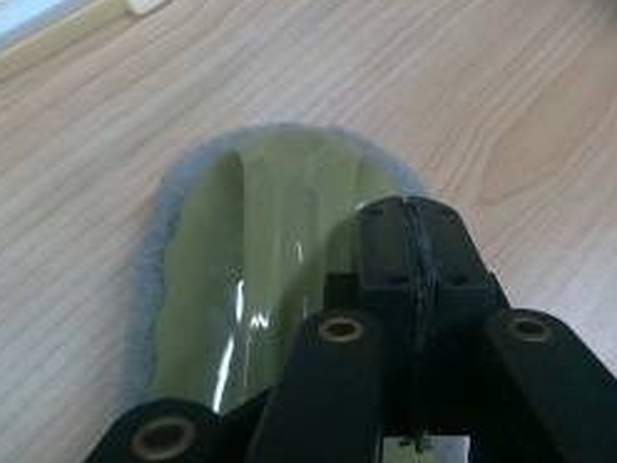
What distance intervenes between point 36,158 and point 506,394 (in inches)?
6.06

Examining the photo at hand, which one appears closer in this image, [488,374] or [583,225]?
[488,374]

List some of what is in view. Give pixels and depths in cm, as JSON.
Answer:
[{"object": "green insole", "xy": [255, 237], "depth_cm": 11.1}]

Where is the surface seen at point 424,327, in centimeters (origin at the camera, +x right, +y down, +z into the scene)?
(1.8, 1.5, 8.2)

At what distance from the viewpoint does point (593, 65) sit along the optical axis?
197 millimetres

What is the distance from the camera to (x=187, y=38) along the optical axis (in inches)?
7.42

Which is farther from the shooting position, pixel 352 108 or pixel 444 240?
pixel 352 108

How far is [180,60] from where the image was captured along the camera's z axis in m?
0.185

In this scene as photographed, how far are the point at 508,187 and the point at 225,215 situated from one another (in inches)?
3.95

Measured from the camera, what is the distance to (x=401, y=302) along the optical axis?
81mm

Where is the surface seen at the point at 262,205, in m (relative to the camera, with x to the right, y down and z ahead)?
(-0.009, -0.005, 0.113)

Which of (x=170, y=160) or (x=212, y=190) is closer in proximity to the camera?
(x=212, y=190)

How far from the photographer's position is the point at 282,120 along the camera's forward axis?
178 mm

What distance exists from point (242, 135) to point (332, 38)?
51mm

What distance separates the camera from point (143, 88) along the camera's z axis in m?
0.180

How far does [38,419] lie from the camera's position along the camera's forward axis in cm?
14.1

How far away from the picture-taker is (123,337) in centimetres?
15.0
